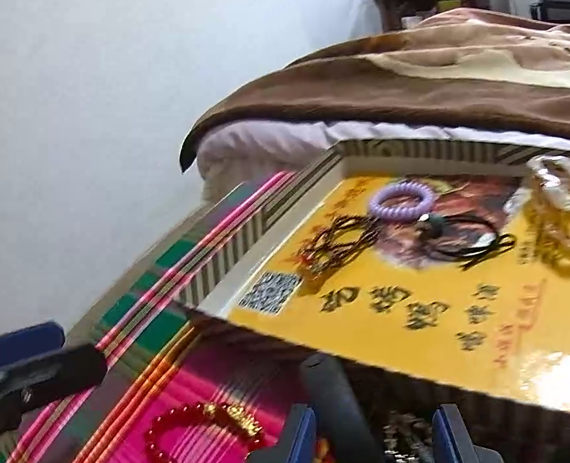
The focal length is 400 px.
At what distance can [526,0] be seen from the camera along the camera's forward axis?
6.214 ft

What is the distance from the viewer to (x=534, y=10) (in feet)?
5.948

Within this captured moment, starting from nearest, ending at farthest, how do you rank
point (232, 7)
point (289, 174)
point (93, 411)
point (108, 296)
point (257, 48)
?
point (93, 411), point (289, 174), point (108, 296), point (232, 7), point (257, 48)

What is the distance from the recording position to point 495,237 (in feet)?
0.782

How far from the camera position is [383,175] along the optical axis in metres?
0.368

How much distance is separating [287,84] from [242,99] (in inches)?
3.81

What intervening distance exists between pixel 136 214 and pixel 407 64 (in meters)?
1.039

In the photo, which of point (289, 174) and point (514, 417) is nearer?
point (514, 417)

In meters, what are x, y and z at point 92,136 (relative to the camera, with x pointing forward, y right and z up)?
(1.241, -0.660, 0.345)

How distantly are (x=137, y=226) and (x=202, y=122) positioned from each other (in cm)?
70.8

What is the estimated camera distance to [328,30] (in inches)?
78.08

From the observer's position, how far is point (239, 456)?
0.181 metres

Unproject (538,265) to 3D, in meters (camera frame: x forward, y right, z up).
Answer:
(0.209, 0.152, -0.015)

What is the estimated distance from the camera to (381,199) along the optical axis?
0.322 metres

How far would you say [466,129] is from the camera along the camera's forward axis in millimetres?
525

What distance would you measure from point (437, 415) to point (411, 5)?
2.710 metres

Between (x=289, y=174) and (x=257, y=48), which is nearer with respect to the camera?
(x=289, y=174)

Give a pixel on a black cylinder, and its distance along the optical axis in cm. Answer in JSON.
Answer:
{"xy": [350, 441], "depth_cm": 12.0}
